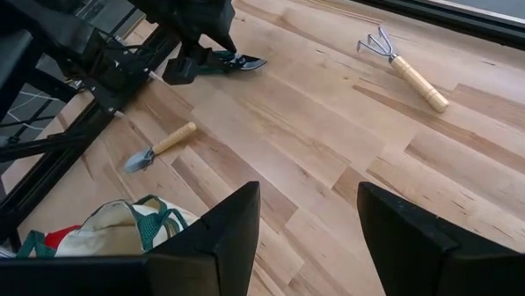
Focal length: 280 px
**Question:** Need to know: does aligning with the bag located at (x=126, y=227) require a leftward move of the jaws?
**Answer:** Yes

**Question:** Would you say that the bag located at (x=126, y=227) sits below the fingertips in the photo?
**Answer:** Yes

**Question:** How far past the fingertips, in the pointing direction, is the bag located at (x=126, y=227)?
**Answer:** 7.6 inches

